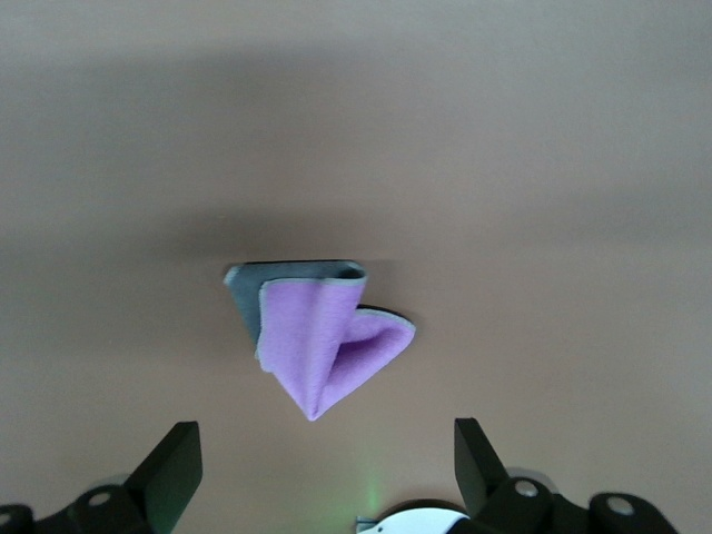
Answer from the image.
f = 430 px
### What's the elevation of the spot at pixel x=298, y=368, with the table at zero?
about 3.5cm

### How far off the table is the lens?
about 30.5cm

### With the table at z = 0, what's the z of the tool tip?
about 19.5cm

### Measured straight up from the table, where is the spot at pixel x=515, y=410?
about 0.0cm

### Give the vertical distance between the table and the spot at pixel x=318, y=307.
about 2.7cm

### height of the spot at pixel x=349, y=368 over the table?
about 2.8cm

